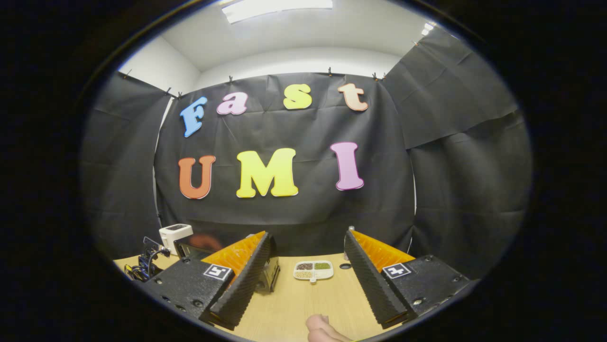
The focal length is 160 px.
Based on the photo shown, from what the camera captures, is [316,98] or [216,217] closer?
[216,217]

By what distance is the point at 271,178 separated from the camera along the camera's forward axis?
824 millimetres

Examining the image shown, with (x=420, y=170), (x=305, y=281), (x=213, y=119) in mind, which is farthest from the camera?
(x=213, y=119)

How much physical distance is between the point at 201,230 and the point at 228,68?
1985 mm

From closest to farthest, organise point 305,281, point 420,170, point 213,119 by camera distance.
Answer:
point 305,281 → point 420,170 → point 213,119

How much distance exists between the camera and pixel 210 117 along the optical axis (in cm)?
83.5

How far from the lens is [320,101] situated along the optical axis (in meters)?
0.893

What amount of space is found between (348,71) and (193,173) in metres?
1.459

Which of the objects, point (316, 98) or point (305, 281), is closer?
point (305, 281)

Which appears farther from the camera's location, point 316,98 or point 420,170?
point 316,98

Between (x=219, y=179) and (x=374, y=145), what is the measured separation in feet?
3.156

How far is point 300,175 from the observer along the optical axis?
0.830 meters

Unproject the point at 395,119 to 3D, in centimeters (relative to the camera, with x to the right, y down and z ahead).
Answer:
(62.8, -42.4, 85.0)

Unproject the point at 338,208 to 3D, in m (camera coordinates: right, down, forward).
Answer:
(0.192, 0.215, 0.806)

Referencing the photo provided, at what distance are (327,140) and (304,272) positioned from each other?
77.0 centimetres

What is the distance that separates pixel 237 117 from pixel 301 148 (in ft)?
1.612

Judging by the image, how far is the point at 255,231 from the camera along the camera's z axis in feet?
2.479

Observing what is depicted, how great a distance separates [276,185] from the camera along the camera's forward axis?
0.816 m

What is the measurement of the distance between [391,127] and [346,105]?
1.127 ft

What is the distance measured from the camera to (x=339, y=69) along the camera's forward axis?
0.954 m

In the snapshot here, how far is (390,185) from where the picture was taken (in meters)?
0.815

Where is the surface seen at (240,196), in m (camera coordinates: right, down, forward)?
(-0.356, 0.145, 0.788)

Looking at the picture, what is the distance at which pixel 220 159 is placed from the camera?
32.08 inches
